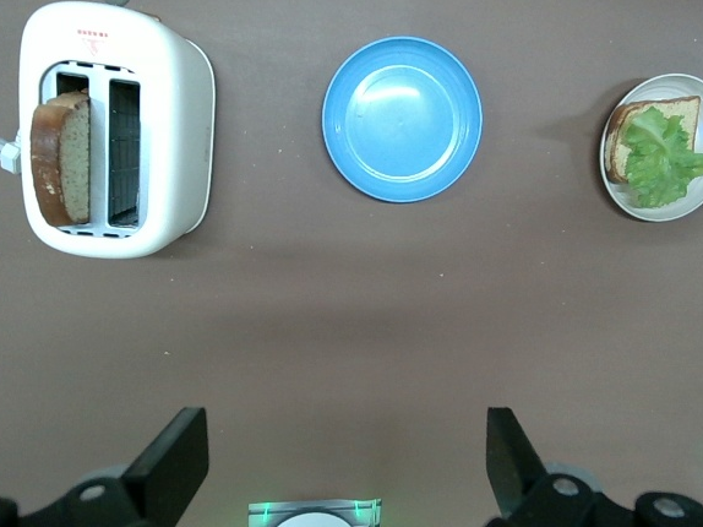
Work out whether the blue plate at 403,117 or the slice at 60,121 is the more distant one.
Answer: blue plate
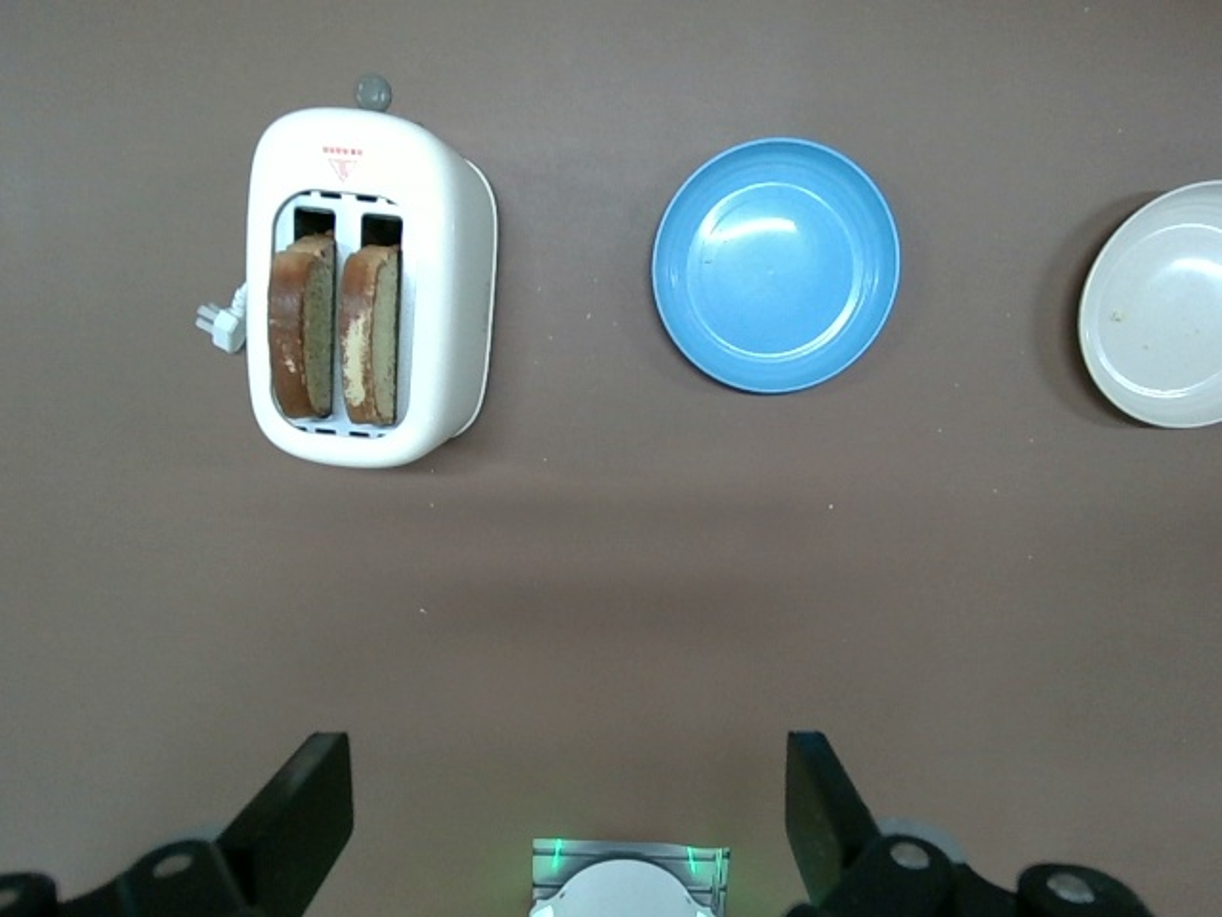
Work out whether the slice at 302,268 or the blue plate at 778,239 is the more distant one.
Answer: blue plate
